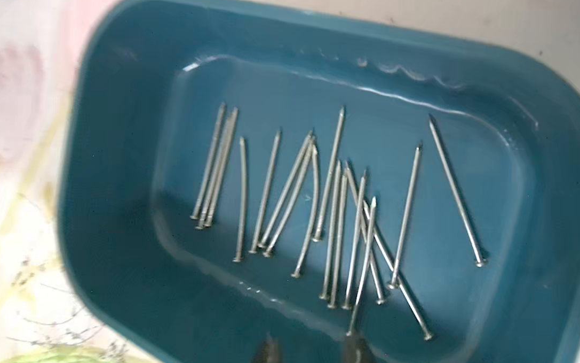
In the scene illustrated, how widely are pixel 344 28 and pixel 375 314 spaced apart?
14.5cm

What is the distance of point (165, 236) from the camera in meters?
0.257

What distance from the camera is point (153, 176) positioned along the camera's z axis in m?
0.253

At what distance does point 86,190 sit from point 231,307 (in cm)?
10.7

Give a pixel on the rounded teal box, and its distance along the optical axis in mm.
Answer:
(577, 195), 121 mm

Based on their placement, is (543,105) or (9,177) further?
(9,177)

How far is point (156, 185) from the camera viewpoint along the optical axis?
255 mm

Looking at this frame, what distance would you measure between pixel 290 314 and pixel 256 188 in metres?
0.073

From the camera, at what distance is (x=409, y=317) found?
0.646ft

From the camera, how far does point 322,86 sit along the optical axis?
0.205m

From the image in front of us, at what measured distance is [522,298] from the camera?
0.153m

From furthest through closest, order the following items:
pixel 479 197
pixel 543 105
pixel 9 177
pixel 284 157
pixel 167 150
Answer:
pixel 9 177 > pixel 167 150 > pixel 284 157 > pixel 479 197 > pixel 543 105

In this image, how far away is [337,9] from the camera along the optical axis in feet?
0.660

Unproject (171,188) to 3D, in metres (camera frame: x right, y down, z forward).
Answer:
(-0.082, 0.003, 0.255)

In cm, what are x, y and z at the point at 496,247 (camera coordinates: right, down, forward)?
(10.3, 3.0, 17.5)

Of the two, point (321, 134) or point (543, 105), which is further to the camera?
point (321, 134)

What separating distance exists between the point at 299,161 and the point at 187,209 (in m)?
0.089

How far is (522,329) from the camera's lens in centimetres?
14.6
